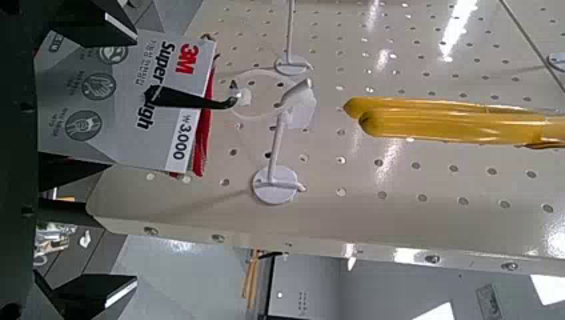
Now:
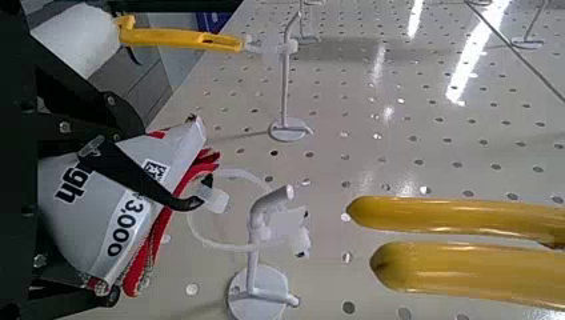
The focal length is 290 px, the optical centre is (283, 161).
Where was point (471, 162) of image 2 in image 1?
[442, 91]
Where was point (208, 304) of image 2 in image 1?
[237, 192]
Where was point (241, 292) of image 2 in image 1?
[263, 183]
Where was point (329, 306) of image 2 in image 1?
[327, 191]
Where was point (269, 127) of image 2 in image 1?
[275, 63]
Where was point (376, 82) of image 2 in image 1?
[369, 23]
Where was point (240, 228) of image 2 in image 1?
[257, 141]
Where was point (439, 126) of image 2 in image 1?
[420, 62]
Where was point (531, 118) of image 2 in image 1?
[498, 56]
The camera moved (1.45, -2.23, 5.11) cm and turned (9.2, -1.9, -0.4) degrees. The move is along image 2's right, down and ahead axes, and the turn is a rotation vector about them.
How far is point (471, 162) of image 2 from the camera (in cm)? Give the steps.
Same point in image 1: (442, 91)
Lens distortion: small
Without the rotation = (442, 91) rotated by (-9.2, 1.9, 0.4) degrees = (451, 139)
Parallax in y = 139 - 162 = -23 px
Pixels from centre = 139 - 161 = -22 px
Depth = (focal length * move down - pixels from centre * move ahead) / parallax = (290 * (-2.23) - (-22) * 5.11) / (-23) = (-646.7 - (-112.42)) / (-23) = -534.28 / (-23) = 23.2 cm
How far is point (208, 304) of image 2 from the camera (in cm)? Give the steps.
Same point in image 1: (237, 192)
Lens distortion: small
Without the rotation = (237, 192) rotated by (-9.2, 1.9, 0.4) degrees = (245, 240)
Parallax in y = 240 - 304 = -64 px
Pixels from centre = 240 - 161 = 79 px
Depth = (focal length * move down - pixels from centre * move ahead) / parallax = (290 * (-2.23) - 79 * 5.11) / (-64) = (-646.7 - 403.69) / (-64) = -1050.39 / (-64) = 16.4 cm
